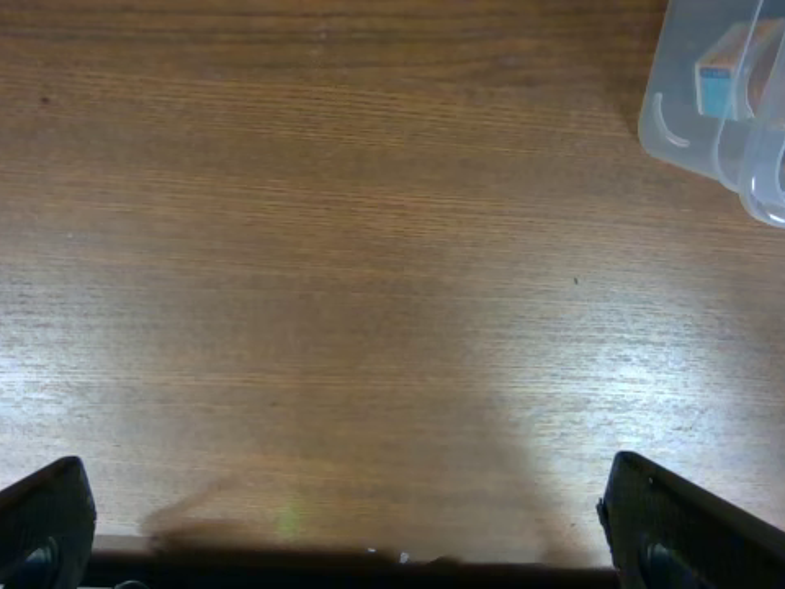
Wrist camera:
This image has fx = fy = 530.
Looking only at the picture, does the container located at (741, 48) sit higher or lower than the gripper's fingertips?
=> higher
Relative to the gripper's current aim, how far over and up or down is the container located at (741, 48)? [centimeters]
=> right 13.6, up 6.9
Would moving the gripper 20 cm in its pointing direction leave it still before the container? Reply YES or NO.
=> NO
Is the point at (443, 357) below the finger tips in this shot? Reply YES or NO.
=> NO
